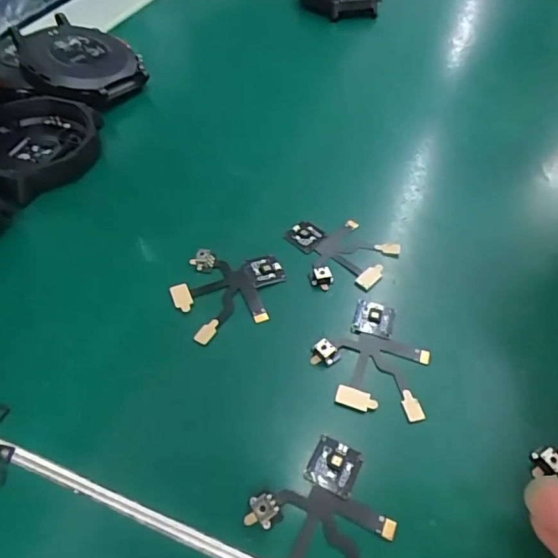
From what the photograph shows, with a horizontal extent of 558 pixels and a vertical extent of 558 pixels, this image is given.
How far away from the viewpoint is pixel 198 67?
48.5cm

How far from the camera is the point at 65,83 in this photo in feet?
0.645

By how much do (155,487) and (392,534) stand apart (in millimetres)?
56

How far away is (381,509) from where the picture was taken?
0.108 metres

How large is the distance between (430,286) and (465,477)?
61 millimetres

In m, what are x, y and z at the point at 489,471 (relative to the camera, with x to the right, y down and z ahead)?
(0.052, 0.047, 0.114)

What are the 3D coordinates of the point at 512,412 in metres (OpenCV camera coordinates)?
(0.063, 0.036, 0.124)

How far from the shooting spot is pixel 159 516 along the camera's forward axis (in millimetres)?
105

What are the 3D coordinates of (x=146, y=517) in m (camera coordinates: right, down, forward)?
(-0.030, 0.054, 0.105)

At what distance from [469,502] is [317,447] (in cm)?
3.8

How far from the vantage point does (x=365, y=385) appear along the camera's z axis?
12.7 cm

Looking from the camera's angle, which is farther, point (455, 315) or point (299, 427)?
point (455, 315)

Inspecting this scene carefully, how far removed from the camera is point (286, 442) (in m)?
0.117

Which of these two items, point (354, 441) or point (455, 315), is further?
point (455, 315)

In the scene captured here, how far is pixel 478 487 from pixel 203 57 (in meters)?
0.478

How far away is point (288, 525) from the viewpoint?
105 millimetres

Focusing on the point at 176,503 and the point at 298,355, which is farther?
the point at 298,355

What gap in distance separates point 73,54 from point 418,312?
7.20 inches

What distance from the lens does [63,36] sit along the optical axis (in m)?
0.213

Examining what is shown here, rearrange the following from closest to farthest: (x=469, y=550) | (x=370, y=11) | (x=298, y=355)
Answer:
(x=469, y=550) < (x=298, y=355) < (x=370, y=11)

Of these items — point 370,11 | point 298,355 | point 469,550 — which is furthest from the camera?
point 370,11

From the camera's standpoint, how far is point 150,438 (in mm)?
117

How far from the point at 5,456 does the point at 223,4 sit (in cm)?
41.3
